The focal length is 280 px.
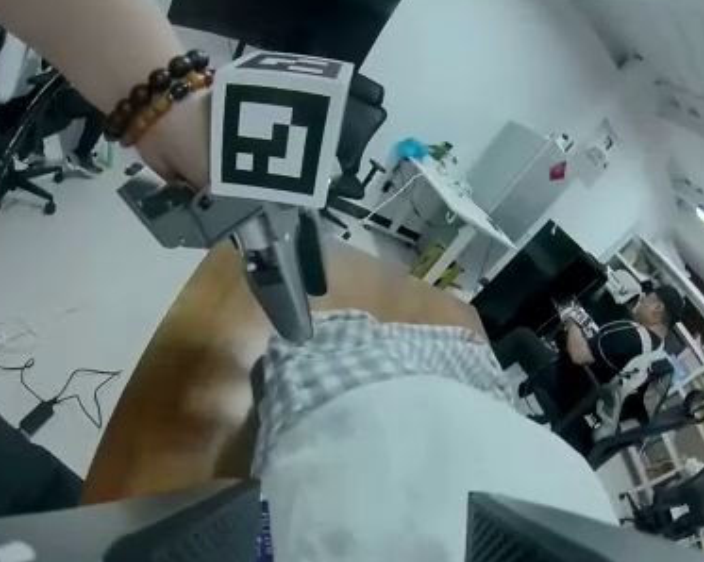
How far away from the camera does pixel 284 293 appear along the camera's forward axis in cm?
21.3

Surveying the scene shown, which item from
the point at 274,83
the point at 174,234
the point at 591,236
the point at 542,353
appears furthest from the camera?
the point at 591,236

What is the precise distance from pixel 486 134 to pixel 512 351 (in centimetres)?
167.6

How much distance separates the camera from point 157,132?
0.501 ft

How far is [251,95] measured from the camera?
0.14m

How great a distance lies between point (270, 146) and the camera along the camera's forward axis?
0.512 feet

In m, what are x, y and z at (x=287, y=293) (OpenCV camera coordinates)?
(-0.048, 0.008, 0.214)

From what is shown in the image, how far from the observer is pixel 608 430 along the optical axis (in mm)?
890

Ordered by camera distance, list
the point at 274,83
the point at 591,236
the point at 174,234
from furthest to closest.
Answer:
the point at 591,236 > the point at 174,234 > the point at 274,83

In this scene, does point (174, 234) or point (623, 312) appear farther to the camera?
point (623, 312)

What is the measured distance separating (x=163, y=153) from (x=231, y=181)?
0.05m

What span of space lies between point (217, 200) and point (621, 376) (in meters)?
1.45

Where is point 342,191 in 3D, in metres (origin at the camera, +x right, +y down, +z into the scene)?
(-0.058, -0.540, 1.748)

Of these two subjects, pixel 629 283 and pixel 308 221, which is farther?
pixel 629 283

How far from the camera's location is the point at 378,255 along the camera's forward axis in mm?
2175

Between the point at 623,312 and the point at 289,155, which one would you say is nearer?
the point at 289,155

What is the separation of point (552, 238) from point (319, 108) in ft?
5.78

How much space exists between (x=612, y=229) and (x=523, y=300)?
2047 millimetres

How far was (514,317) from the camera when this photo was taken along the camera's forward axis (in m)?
1.57

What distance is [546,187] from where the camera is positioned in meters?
1.83

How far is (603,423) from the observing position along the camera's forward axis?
0.93m

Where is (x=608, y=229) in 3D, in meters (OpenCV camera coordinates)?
(2.624, -0.666, 2.402)

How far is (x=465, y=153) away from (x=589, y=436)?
82.26 inches
